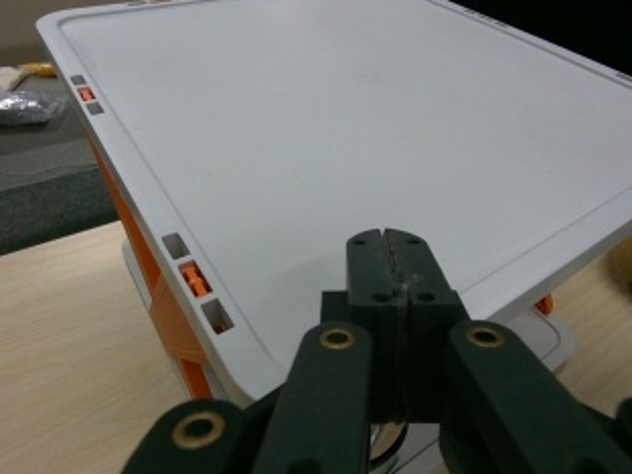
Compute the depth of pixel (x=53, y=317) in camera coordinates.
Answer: 12.0 inches
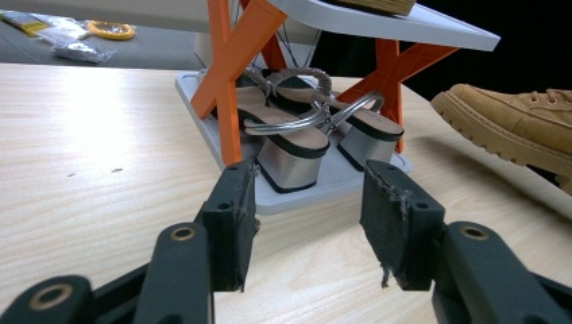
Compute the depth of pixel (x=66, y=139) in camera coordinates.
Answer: 10.4 inches
